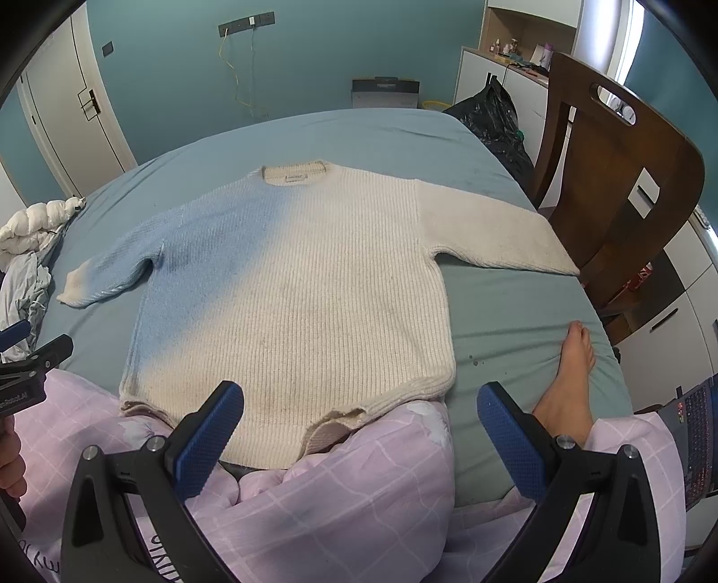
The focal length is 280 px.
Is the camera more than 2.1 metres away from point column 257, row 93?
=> nope
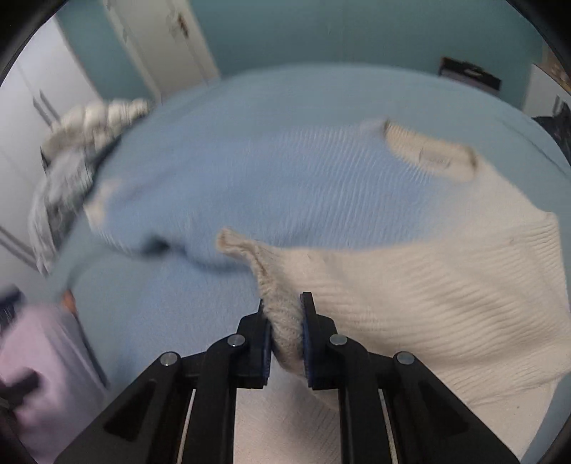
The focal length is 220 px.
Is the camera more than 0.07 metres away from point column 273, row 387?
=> yep
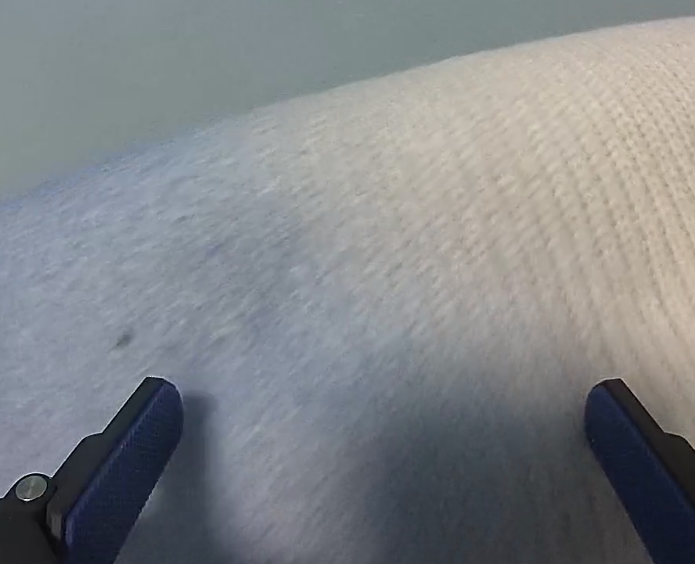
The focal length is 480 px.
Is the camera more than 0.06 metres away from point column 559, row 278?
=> yep
